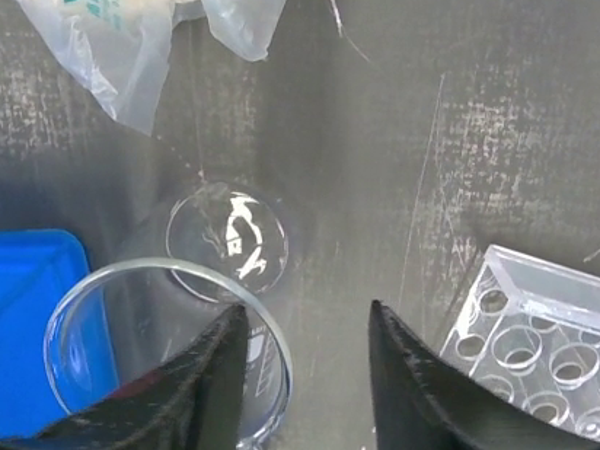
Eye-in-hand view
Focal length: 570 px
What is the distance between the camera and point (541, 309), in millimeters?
Maybe 157 mm.

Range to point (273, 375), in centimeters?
Point (273, 375) sits about 21.3 cm away.

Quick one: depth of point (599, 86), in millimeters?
Depth: 168 mm.

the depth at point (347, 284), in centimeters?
Depth: 19.8 cm.

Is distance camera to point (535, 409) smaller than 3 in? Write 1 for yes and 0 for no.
0

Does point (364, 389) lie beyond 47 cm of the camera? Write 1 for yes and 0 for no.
0

